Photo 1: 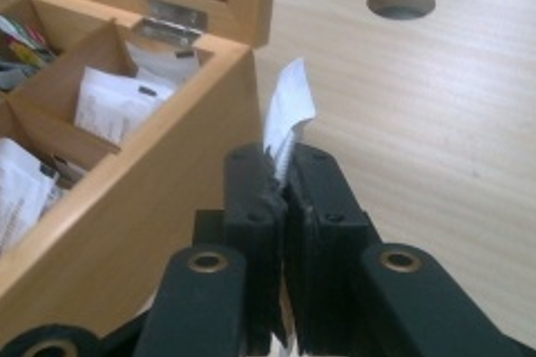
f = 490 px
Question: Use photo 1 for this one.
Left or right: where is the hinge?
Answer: Left.

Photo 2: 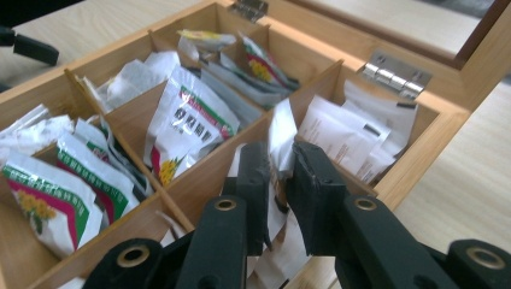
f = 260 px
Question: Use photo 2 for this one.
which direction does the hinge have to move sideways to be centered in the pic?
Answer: Left.

